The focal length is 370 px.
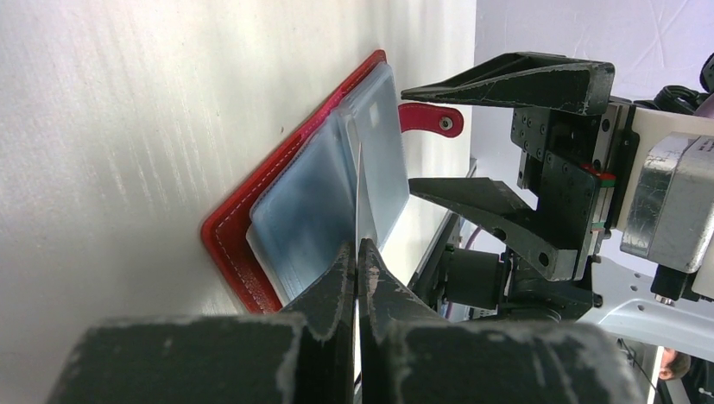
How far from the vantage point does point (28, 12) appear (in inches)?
2.71

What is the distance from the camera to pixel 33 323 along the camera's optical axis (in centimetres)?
7.5

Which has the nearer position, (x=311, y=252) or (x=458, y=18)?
(x=311, y=252)

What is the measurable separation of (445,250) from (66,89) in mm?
388

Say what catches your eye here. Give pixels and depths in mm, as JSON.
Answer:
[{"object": "red leather-like bifold card holder", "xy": [229, 239], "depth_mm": 117}]

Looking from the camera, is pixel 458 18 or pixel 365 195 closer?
pixel 365 195

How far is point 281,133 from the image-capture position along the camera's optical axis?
0.464 ft

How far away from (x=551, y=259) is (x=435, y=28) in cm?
22.7

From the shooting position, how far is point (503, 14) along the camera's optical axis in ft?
1.855

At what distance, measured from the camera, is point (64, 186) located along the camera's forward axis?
0.253 ft

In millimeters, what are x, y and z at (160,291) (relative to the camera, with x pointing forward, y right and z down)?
(101, -53, 24)

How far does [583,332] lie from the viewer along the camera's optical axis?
0.105ft

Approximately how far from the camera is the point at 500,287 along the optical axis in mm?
382

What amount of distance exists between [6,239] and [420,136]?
11.22 inches

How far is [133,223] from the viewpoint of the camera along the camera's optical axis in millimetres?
92

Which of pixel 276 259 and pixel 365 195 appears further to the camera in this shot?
pixel 365 195

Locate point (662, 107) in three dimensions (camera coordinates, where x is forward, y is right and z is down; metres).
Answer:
(0.189, 0.159, -0.049)

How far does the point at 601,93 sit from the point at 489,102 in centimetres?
5.8
